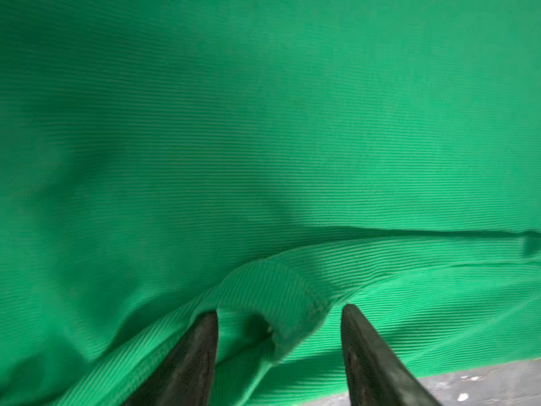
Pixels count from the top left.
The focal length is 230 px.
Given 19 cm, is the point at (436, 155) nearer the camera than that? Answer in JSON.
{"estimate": true}
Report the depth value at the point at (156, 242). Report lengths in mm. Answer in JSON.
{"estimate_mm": 101}
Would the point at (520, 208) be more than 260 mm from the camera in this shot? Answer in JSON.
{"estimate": false}
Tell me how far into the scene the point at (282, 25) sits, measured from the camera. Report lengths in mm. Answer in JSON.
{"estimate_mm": 89}
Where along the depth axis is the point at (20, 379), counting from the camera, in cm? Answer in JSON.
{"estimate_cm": 10.3}
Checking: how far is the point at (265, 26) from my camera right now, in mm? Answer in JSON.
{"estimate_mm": 89}
